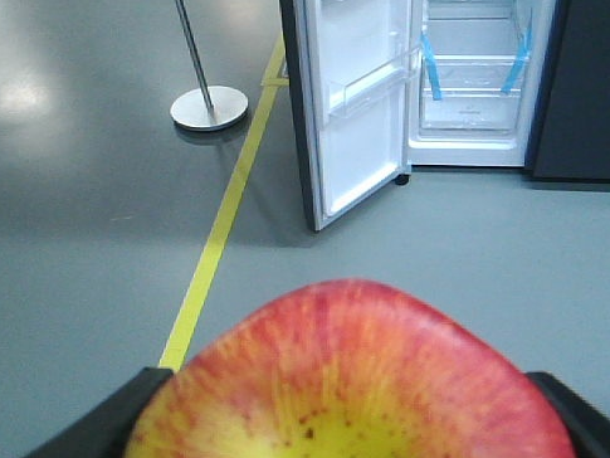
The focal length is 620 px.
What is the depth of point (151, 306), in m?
1.59
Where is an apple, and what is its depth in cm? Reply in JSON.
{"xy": [349, 439], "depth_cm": 8.8}
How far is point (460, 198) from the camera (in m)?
1.84
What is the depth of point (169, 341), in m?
1.51
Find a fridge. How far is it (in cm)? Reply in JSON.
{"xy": [506, 72], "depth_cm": 173.8}
